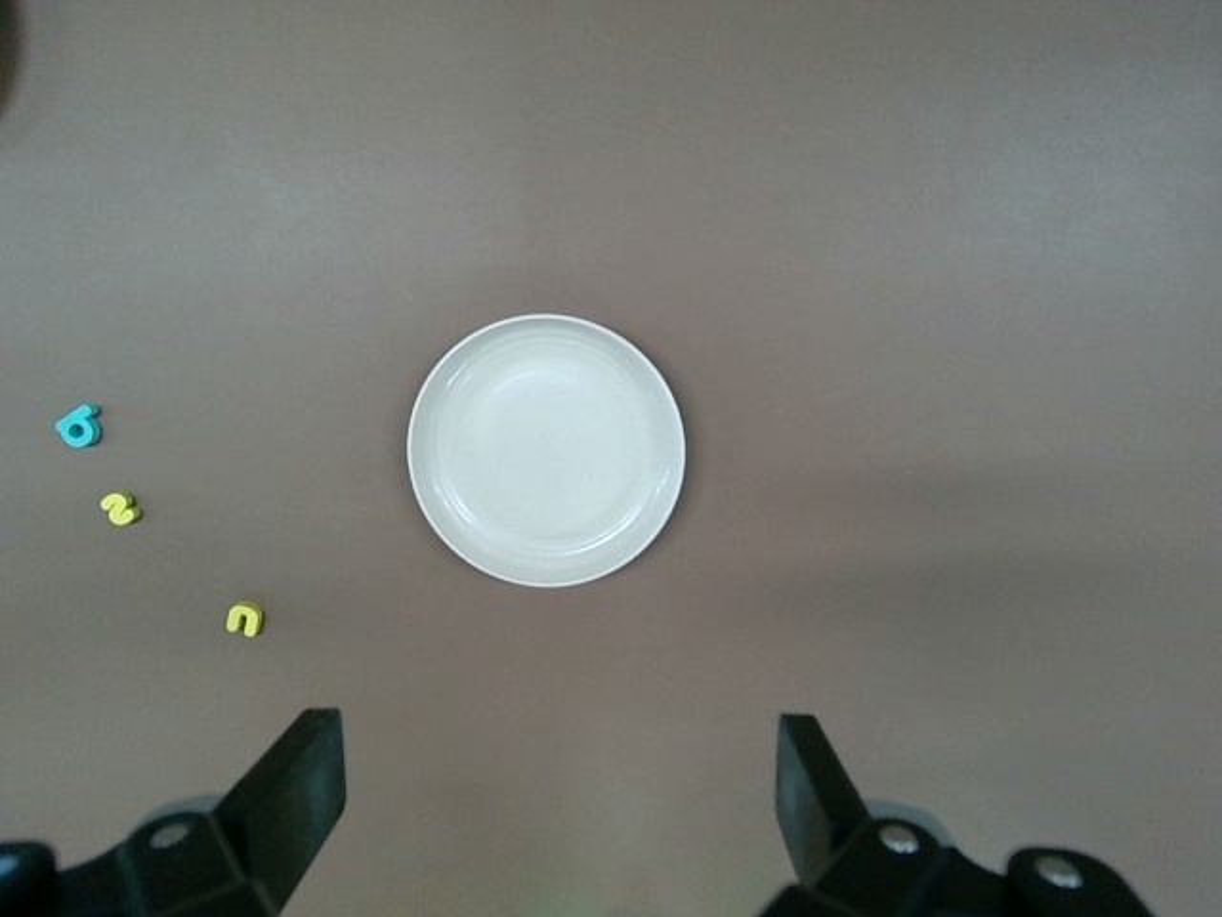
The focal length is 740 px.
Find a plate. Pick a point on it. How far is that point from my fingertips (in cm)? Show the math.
Where the fingertips would meet: pixel (567, 730), depth ≈ 16.4 cm
Plate: pixel (545, 430), depth ≈ 54.4 cm
Ahead = object depth - fingertip depth = 54.4 - 16.4 = 38.0 cm
Right of the fingertips ≈ -4.1 cm
Down from the fingertips ≈ -8.2 cm
Straight-line distance = sqrt(ahead^2 + right^2 + down^2) = sqrt(38.0^2 + (-4.1)^2 + (-8.2)^2) = 39.1 cm
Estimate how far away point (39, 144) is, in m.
0.515
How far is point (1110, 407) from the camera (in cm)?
54.0
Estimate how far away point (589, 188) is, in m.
0.515
